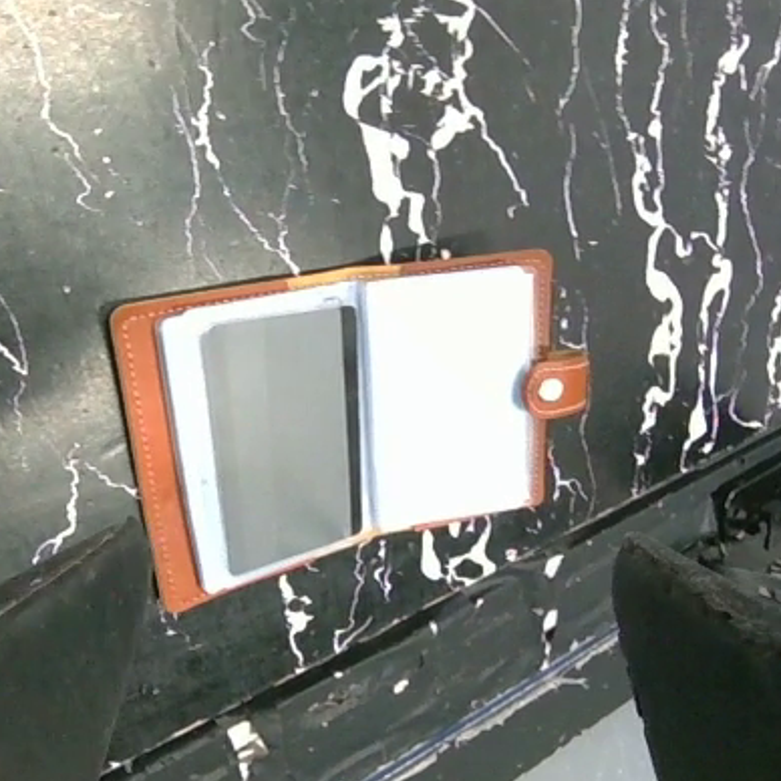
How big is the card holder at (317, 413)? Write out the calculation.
True span ≈ 16.9 cm
Edges: (133, 461), (589, 370)
Span in pixels = √((589 - 133)² + (461 - 370)²) = 465 px
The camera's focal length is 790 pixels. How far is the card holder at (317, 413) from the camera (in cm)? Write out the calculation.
Depth = focal length × true span / span in pixels = 790 × 16.9 / 465 = 28.7 cm
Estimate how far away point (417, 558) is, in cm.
32.9
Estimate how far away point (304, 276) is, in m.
0.259
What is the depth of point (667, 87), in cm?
33.6
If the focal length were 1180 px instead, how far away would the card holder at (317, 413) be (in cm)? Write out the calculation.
Depth = focal length × true span / span in pixels = 1180 × 16.9 / 465 = 42.9 cm
